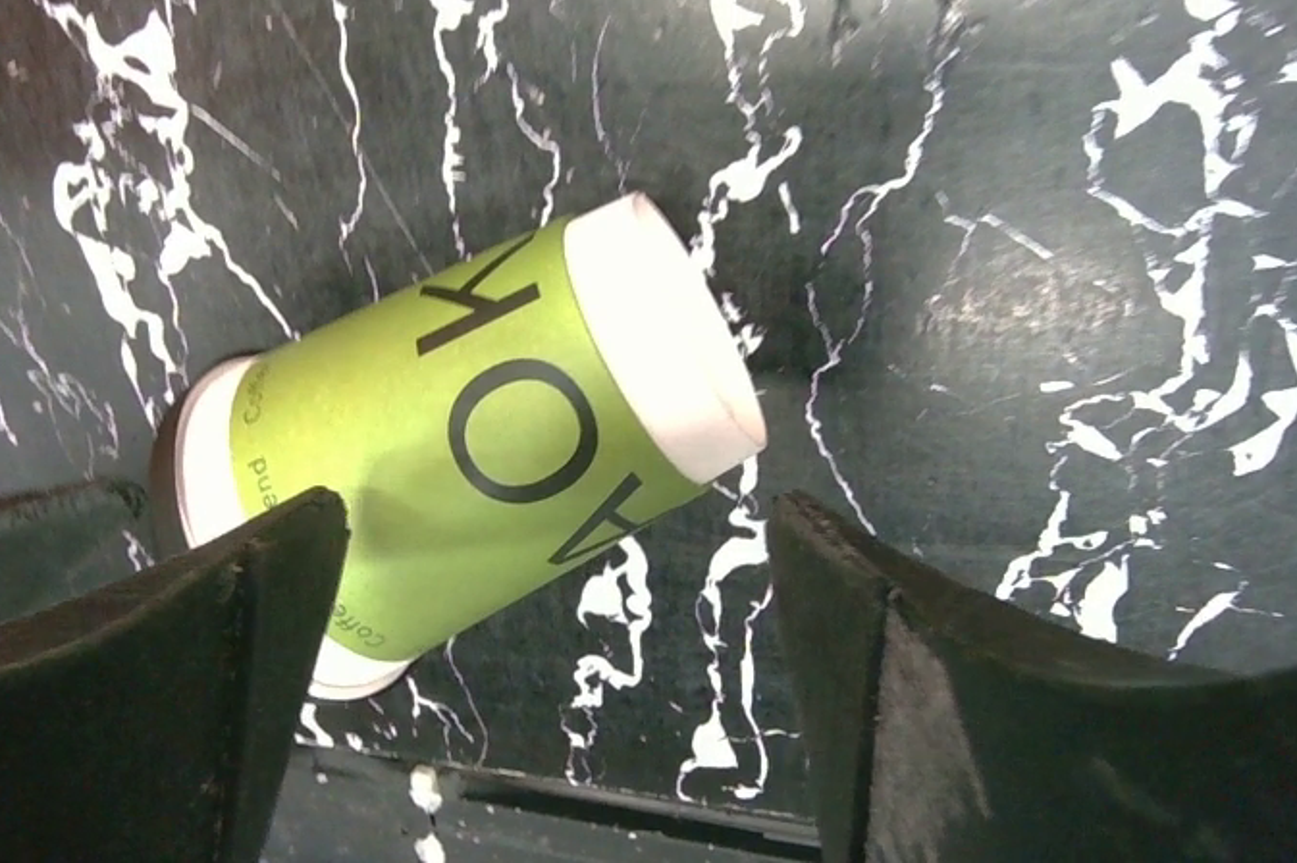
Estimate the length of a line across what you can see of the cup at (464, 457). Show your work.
True span ≈ 6.9 cm
Endpoints: (371, 304), (543, 585)
Span in the image = sqrt((543 - 371)^2 + (585 - 304)^2) = 329 px
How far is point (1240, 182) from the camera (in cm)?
16.7
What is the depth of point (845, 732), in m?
0.109
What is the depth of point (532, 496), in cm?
15.9
